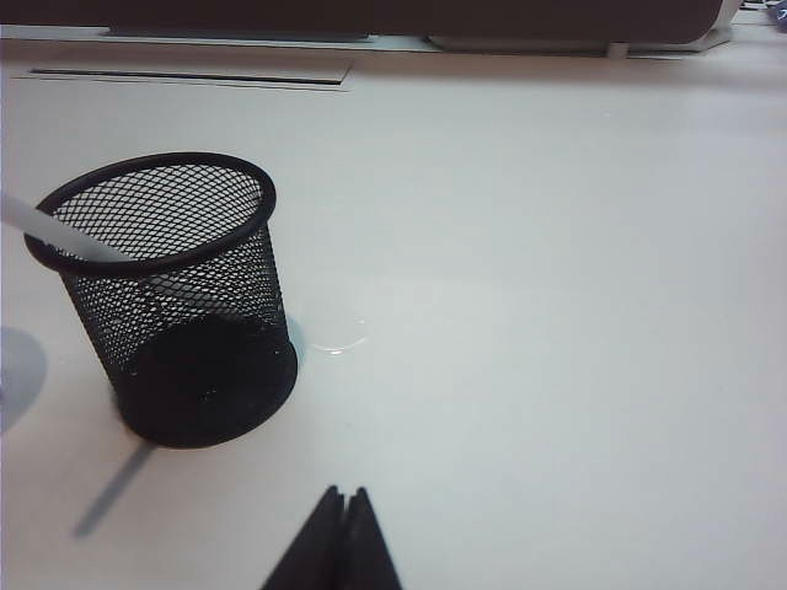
[request] Hey, how wide's the holder located at (x=172, y=307)?
(1) 0.022 m (2) 0.077 m (3) 0.041 m
[reply] (2)
[request] Estimate the actual length of the holder located at (x=172, y=307).
(1) 0.031 m (2) 0.064 m (3) 0.130 m
[reply] (3)
[request] The straw located at (x=48, y=235) — depth?
(1) 0.168 m (2) 0.036 m (3) 0.078 m
[reply] (1)
